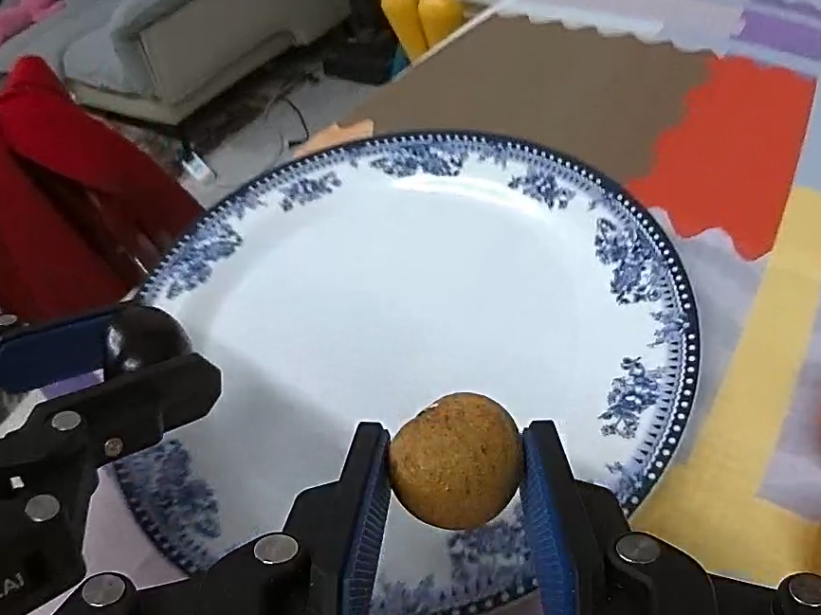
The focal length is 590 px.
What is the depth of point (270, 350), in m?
0.212
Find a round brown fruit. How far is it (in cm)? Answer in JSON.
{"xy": [458, 461], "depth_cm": 10.7}
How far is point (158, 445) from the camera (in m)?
0.177
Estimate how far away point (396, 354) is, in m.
0.203
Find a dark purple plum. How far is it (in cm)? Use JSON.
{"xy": [145, 341], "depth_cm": 14.4}
